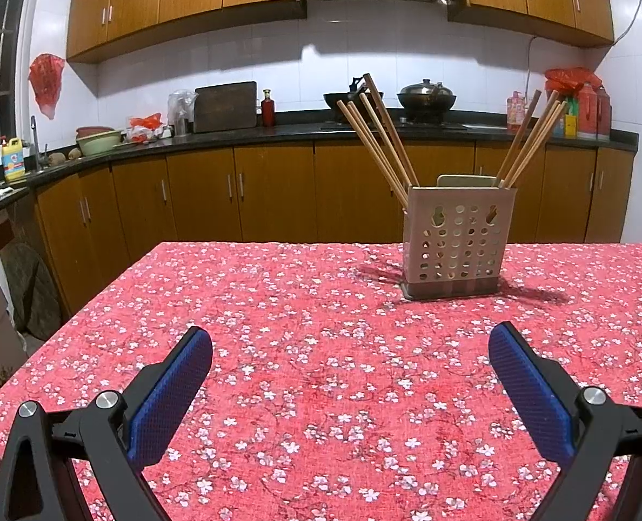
When you look at this picture and think about how far things are from the camera, which would you say is nearer, the floral tablecloth at 330,367 or the perforated holder at 457,244? Answer in a sentence. Comparing how far the floral tablecloth at 330,367 and the perforated holder at 457,244 are from the camera, the nearer is the floral tablecloth.
Say the depth of the surface at 156,346. Roughly is fine. Answer in a sentence. From the viewpoint of this photo, the surface at 156,346 is 33 centimetres away.
I wonder if the surface at 112,78 is further away from the camera than the surface at 193,252. Return a boolean. true
Quick one: depth of the surface at 370,225? Roughly is fine. Answer in a sentence. The z-distance from the camera to the surface at 370,225 is 156 centimetres.
